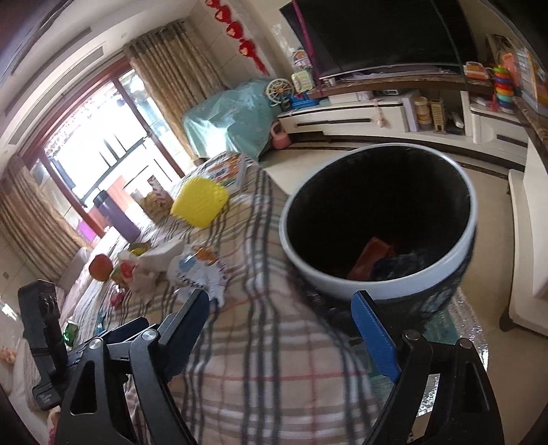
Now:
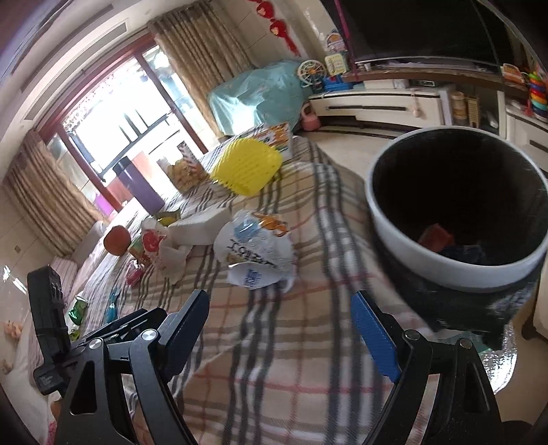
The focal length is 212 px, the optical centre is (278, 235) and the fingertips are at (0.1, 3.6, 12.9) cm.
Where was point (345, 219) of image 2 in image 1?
[265, 246]
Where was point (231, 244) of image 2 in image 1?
[176, 274]
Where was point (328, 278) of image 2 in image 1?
[247, 295]
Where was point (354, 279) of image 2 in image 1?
[262, 295]
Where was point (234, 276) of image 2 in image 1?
[181, 297]
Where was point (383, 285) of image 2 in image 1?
[286, 299]
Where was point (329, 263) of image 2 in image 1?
[247, 283]
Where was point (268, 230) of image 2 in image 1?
[201, 261]
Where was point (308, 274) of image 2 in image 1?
[234, 292]
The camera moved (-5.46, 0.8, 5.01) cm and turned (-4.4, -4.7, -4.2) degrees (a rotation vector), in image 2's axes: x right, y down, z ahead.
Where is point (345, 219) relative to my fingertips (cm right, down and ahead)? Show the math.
Match in image 1: (265, 246)
Lens distortion: small
Without the rotation = (265, 246) rotated by (4.4, 4.7, 4.2) degrees = (282, 229)
Disparity in x = 282 - 345 = -63 px
Pixels from centre = 282 - 278 = 4 px
Depth = (focal length * move right - pixels from centre * move ahead) / disparity = (212 * (-5.46) - 4 * 5.01) / (-63) = (-1157.52 - 20.04) / (-63) = -1177.56 / (-63) = 18.7 cm
Right of the camera ≈ 6.1 cm
Down from the camera ≈ -1.4 cm
From the fingertips = (right, down, depth) - fingertips = (6.1, -1.4, 18.7) - (0.1, 3.6, 12.9) = (6.0, -5.0, 5.8) cm
Between the fingers? no
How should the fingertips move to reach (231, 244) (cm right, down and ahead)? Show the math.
Match in image 1: (176, 274)
Lens distortion: too large to triangulate
Estimated depth ≈ 16.9 cm
Right of the camera = (x - centre x) * depth / focal length = (231 - 278) * 16.9 / 212 = -3.7 cm
Down from the camera = (y - centre y) * depth / focal length = (244 - 235) * 16.9 / 212 = 0.7 cm
From the fingertips = (right, down, depth) - fingertips = (-3.7, 0.7, 16.9) - (0.1, 3.6, 12.9) = (-3.8, -2.9, 4.0) cm
Between the fingers? no
